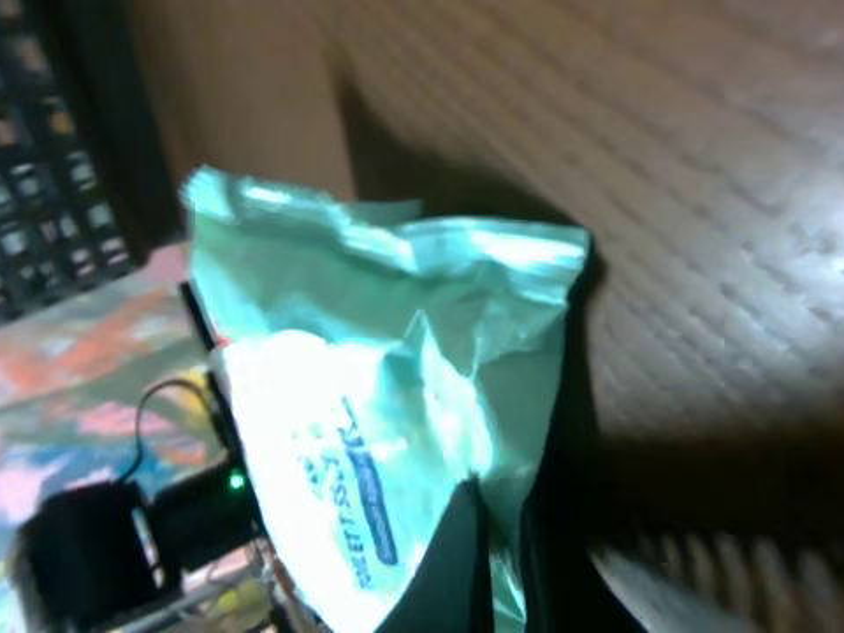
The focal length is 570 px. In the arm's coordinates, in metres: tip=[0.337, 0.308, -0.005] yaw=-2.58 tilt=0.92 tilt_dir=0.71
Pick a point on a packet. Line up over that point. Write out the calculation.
Packet: pixel (378, 354)
Going straight down, the gripper lands at: (538, 495)
Offset right in the image ≈ -0.019 m
Offset up in the image ≈ 0.026 m
Image right, in the arm's axes = (cos(yaw), sin(yaw)) = (cos(-2.58), sin(-2.58)) = (-0.846, -0.533)
Image up, in the arm's axes = (-sin(yaw), cos(yaw)) = (0.533, -0.846)
Move = offset right × image right + offset up × image up = -0.019 × (-0.846, -0.533) + 0.026 × (0.533, -0.846) = (0.030, -0.012) m
Goal = tip + move = (0.337, 0.308) + (0.030, -0.012) = (0.367, 0.296) m
Distance to move = √(0.030² + (-0.012)²) = 0.032 m
Already lined up (within 0.02 m)? 0.032 ≥ 0.02, so no
